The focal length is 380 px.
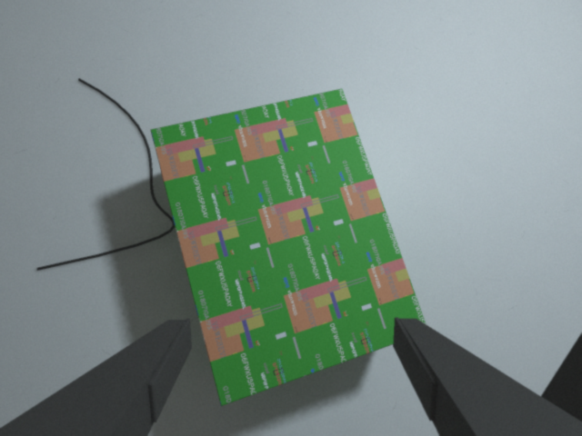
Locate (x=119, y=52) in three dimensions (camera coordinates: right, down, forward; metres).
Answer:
(-0.197, -0.191, 0.437)

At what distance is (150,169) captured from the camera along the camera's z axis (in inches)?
16.13

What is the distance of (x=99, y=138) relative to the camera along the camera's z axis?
1.354 ft

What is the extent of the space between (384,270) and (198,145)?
0.189 meters

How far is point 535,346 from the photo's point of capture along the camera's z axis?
0.428 m

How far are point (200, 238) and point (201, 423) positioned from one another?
0.631ft

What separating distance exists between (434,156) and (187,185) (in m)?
0.302

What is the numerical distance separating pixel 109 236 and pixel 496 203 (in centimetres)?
44.2

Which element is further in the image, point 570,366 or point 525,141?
point 570,366

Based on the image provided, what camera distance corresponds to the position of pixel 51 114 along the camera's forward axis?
0.411 metres

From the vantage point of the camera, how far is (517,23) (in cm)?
52.3

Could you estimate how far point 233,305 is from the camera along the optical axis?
0.980ft

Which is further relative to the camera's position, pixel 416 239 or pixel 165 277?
pixel 416 239

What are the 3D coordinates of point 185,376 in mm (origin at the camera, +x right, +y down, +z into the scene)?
(-103, 156, 374)

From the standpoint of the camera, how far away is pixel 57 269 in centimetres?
37.9

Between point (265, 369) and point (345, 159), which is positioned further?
point (345, 159)

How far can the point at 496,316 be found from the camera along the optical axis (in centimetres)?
42.9
